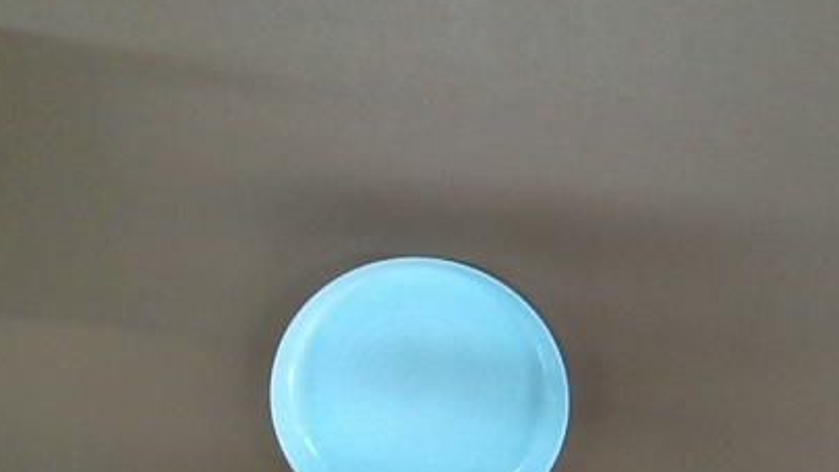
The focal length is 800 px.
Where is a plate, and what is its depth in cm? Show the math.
Position in the image: (417, 388)
Edges: (270, 397), (568, 397)
Apparent span = 568 - 270 = 298 px
True span: about 18.8 cm
Depth = focal length * true span / apparent span = 800 * 18.8 / 298 = 50.5 cm
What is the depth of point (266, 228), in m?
0.496
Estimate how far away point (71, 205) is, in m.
0.502
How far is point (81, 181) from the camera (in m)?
0.498
